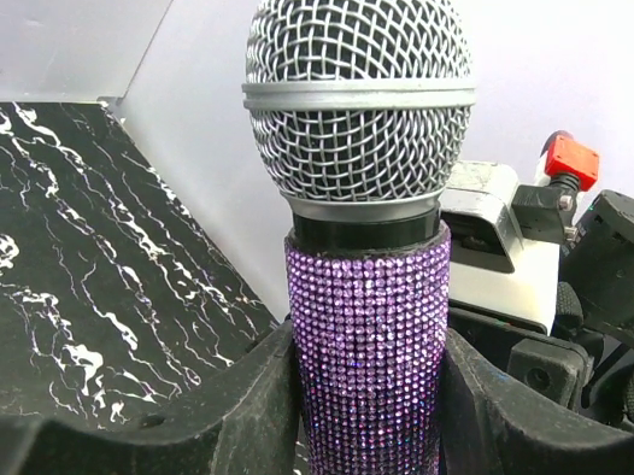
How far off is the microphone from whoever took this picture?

8.4 cm

